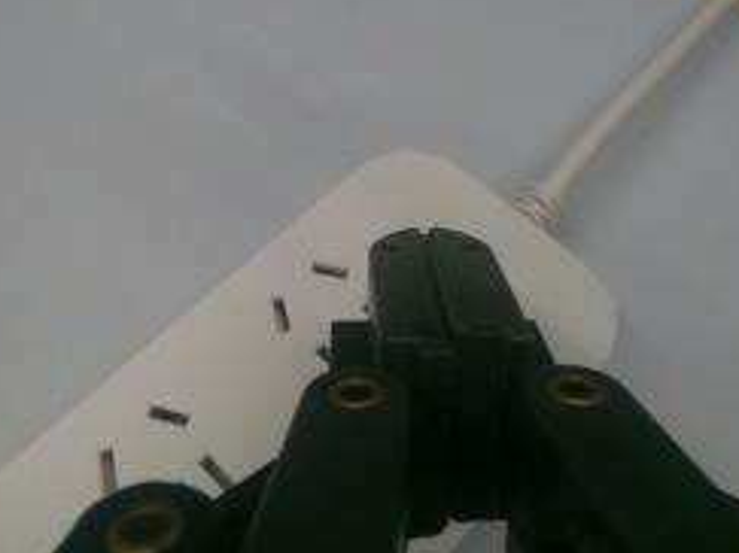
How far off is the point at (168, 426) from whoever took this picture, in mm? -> about 122mm
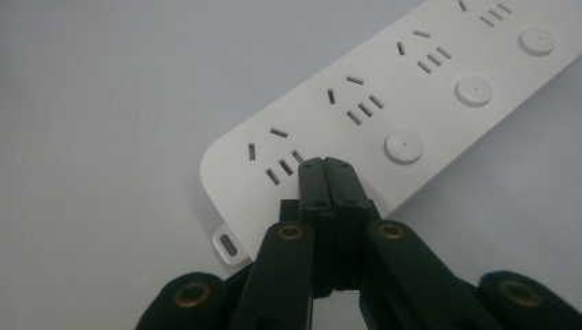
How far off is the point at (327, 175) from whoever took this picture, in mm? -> about 88mm
